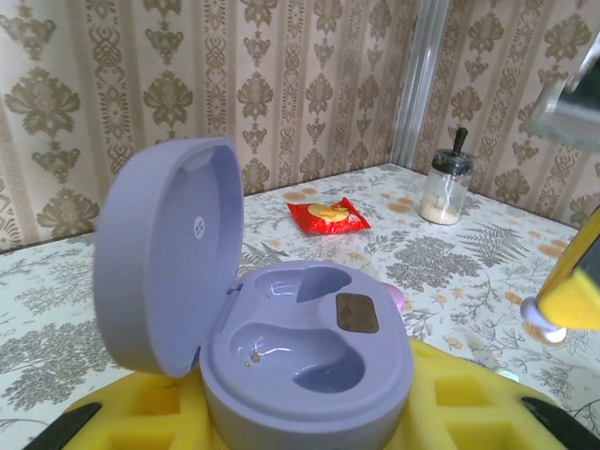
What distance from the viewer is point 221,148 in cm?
8.3

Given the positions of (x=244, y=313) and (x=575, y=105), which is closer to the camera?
(x=244, y=313)

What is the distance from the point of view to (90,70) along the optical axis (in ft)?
1.360

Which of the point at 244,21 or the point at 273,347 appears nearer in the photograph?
the point at 273,347

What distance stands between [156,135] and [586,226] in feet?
1.568

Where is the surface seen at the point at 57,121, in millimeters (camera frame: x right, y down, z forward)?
(-280, -119, 412)

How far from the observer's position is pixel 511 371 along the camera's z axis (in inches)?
12.67

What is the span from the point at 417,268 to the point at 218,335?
431mm

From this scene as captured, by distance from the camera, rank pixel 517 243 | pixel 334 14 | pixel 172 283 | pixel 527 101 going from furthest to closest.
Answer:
pixel 527 101 → pixel 334 14 → pixel 517 243 → pixel 172 283

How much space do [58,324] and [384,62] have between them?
2.350ft

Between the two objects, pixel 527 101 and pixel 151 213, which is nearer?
pixel 151 213

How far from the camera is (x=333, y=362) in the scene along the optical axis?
6.8cm

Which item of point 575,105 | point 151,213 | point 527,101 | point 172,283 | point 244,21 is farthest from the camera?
point 527,101

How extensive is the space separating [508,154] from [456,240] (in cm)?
30.7

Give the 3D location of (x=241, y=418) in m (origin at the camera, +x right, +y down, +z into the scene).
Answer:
(-0.009, 0.028, 0.053)

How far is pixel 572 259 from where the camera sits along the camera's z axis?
7.56 inches

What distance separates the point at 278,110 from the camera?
2.022 ft

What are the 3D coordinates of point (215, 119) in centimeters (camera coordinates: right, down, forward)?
(-13.1, -15.8, 54.4)

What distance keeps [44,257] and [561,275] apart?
484mm

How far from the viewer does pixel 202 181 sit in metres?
0.085

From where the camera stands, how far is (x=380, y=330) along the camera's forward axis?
71mm

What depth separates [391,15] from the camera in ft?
2.324

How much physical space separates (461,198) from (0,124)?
0.607 meters
